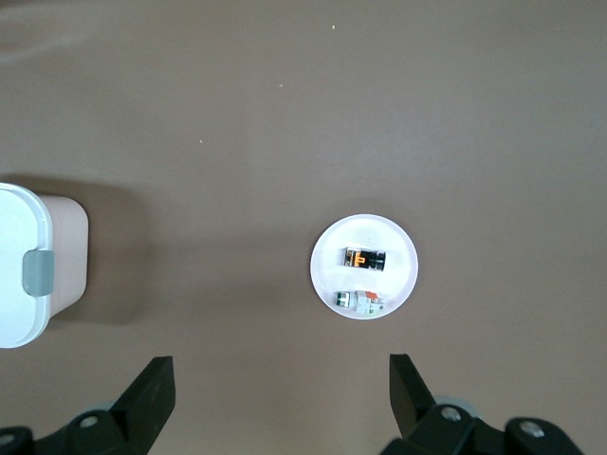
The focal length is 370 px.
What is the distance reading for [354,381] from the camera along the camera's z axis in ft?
2.210

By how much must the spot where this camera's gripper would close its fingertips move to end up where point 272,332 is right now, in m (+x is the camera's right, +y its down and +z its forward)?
(-0.049, 0.129, 0.505)

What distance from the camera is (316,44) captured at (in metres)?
0.614

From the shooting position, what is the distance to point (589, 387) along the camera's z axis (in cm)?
65.8

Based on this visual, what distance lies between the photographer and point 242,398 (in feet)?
2.245

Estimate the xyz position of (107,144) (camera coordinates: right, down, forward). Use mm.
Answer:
(-349, -149, 643)

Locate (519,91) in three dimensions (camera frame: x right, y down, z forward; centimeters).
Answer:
(35.8, -23.1, 61.0)

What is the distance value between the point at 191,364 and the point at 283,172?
1.295 feet

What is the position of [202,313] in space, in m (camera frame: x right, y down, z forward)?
(-0.189, 0.154, 0.670)

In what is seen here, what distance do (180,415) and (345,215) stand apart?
0.490 metres

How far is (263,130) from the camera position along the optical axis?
63.2 cm

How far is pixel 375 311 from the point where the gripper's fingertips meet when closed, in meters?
0.483

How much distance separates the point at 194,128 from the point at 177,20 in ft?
0.597

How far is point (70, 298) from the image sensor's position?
0.610 meters

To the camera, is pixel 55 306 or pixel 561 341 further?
pixel 561 341

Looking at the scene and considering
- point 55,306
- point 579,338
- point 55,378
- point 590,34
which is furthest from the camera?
point 55,378

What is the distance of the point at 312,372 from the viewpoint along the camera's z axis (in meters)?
0.674

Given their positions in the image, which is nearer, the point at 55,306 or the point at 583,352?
the point at 55,306

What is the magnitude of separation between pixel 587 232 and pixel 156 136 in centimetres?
76.8

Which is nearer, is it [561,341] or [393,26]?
[393,26]

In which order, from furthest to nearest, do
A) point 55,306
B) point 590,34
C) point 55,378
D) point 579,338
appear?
1. point 55,378
2. point 579,338
3. point 590,34
4. point 55,306

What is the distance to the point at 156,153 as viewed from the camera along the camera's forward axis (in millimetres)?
642

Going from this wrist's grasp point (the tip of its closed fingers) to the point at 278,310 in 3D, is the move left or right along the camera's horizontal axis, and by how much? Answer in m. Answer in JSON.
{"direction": "left", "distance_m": 0.039}

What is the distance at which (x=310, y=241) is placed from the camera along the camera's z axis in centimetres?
65.0

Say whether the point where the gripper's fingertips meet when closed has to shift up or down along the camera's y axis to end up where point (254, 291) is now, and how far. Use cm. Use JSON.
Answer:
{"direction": "down", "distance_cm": 5.3}

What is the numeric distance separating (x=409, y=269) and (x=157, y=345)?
48.0 cm

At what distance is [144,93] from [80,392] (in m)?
0.573
